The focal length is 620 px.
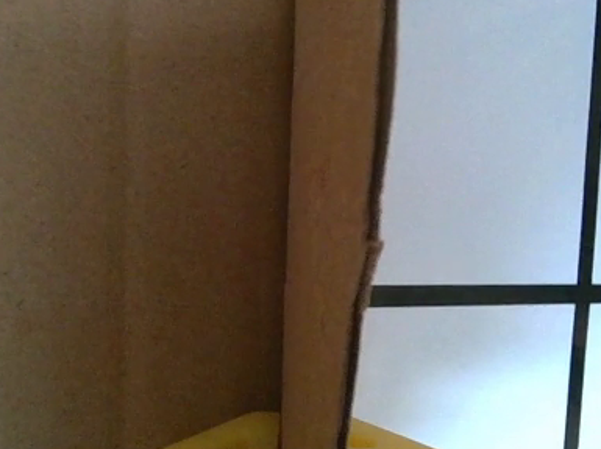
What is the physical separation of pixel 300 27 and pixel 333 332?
0.052 meters

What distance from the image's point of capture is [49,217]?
8.9 centimetres

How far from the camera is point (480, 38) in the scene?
114mm

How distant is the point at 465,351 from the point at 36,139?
8.4 cm

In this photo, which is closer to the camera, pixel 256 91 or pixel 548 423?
pixel 256 91

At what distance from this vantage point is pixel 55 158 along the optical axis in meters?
0.088

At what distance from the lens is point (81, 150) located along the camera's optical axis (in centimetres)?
8.9

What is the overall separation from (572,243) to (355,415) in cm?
5.6

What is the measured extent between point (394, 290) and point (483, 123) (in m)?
0.035

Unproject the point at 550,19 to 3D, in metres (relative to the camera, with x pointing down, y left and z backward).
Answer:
(-0.040, -0.048, -0.119)

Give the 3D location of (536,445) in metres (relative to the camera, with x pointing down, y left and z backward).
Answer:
(0.045, -0.047, -0.126)

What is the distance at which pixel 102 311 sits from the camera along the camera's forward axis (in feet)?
0.303

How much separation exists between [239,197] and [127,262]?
0.020 metres

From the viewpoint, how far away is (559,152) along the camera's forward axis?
0.123 metres

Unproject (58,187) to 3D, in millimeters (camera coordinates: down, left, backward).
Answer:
(-5, 35, -89)

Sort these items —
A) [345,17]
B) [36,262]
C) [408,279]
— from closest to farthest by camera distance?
[345,17], [36,262], [408,279]

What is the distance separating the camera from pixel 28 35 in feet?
0.281

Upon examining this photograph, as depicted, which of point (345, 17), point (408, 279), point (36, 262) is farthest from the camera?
point (408, 279)

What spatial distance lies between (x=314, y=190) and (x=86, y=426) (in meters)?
0.053

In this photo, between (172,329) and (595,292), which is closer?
(172,329)

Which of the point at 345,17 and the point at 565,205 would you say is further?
the point at 565,205

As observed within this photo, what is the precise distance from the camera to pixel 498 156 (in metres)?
0.117

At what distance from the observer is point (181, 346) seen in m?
0.097
